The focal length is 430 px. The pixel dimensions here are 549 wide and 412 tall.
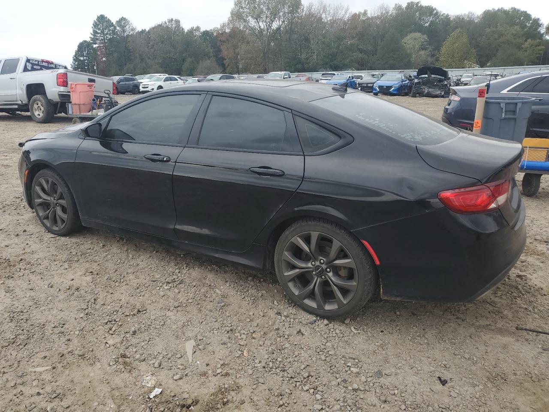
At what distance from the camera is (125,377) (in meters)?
2.48

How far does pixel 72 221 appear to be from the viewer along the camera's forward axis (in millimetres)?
4172

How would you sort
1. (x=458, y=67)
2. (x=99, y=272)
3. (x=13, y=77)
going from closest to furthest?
(x=99, y=272) → (x=13, y=77) → (x=458, y=67)

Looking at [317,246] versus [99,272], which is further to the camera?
[99,272]

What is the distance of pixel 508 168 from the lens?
8.57ft

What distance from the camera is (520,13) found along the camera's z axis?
254 feet

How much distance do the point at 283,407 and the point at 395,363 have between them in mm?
751

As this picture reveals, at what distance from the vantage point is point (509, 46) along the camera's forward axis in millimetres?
65625

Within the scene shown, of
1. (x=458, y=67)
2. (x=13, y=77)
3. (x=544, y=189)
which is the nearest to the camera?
(x=544, y=189)

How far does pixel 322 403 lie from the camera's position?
2291 millimetres

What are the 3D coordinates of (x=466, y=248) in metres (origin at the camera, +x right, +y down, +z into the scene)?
(1.09, 0.24, 2.44)

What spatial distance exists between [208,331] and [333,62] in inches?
2586

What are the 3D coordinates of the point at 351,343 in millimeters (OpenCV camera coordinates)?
(496, 879, 2770)

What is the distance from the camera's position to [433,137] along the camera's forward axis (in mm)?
2963

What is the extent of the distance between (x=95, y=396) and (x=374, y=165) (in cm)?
207

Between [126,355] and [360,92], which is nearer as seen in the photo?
[126,355]

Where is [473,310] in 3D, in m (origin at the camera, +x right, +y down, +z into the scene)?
(1.42, 0.75, 3.08)

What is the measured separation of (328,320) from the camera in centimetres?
297

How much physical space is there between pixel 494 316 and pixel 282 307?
148cm

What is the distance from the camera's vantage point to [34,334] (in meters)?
2.85

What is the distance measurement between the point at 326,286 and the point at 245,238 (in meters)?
0.67

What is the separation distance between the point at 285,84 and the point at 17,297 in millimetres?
2647

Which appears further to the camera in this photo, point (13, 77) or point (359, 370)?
point (13, 77)
